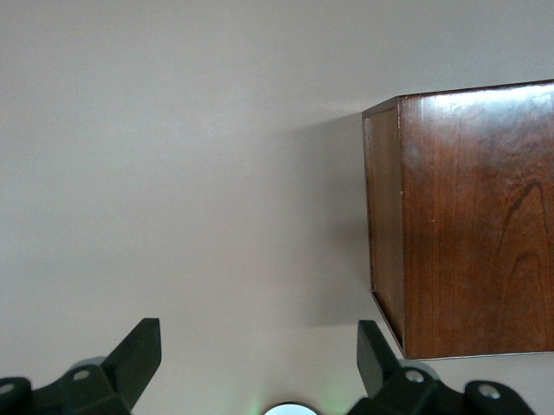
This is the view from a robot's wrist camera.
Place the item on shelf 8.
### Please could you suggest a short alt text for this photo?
Open black gripper near a glossy wooden box

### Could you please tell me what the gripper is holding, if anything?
Nothing; it's empty.

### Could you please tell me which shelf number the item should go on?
Shelf 8

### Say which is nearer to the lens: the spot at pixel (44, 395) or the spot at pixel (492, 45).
the spot at pixel (44, 395)

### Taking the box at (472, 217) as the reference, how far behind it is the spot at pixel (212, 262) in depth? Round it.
about 10 inches

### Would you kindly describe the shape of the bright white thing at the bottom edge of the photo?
It looks round, with only its curved upper part in view.

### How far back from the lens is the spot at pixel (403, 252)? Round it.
about 16 inches

